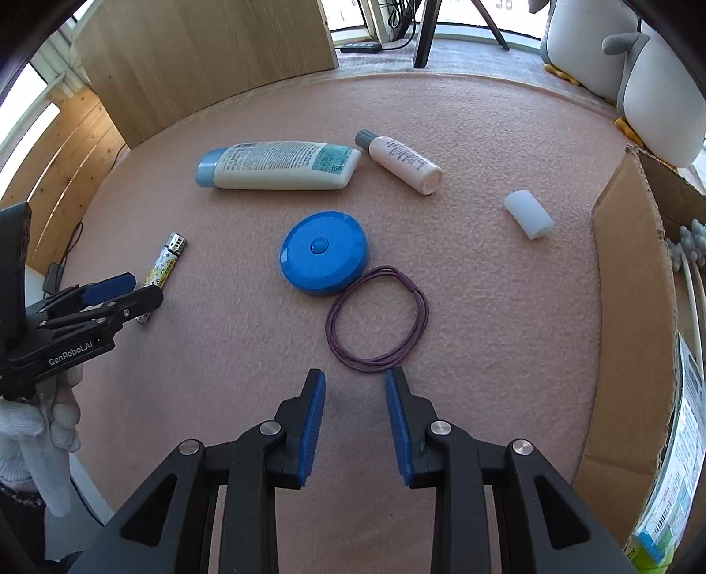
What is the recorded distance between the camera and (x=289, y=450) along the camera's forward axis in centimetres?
7.1

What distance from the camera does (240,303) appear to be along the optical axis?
6.38 inches

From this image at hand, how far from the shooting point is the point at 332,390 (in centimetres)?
13.1

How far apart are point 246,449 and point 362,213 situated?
0.465 ft

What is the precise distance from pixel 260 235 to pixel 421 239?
0.107m

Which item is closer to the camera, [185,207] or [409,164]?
[409,164]

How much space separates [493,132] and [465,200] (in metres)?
0.085

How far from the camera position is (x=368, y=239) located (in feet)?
0.506

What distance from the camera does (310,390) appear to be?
10.0cm

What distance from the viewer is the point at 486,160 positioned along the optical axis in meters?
0.154

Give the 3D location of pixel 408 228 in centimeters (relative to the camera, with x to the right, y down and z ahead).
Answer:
(3.1, -4.5, 15.1)

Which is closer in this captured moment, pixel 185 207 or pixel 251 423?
pixel 251 423

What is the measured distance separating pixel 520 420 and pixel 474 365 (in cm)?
3.7

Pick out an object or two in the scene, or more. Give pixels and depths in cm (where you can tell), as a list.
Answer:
- white cap (528, 215): 12.5 cm
- round blue tape measure (324, 257): 14.1 cm
- blue cap (209, 168): 18.4 cm
- small pink bottle (403, 160): 14.6 cm
- cardboard box (631, 282)

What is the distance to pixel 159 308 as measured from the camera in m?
0.183

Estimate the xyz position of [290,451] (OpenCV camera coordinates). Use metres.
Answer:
(-0.019, 0.042, 0.070)

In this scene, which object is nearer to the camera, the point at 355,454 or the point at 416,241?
the point at 355,454

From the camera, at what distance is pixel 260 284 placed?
0.163 m
